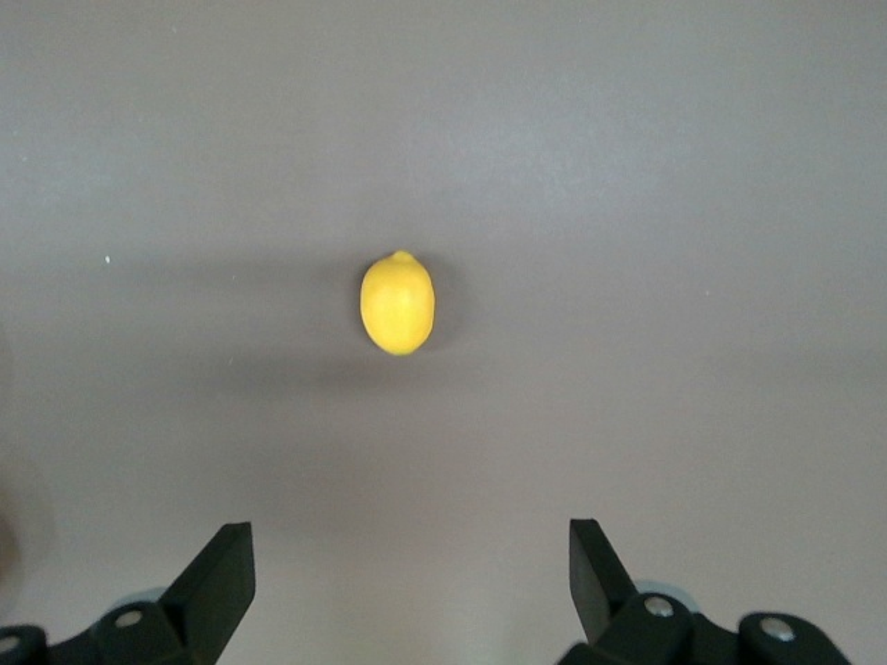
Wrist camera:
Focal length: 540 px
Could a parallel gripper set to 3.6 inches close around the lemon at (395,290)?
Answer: Yep.
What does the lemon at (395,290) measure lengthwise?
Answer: 3.6 inches.
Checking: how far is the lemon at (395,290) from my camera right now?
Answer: 17.9 inches.
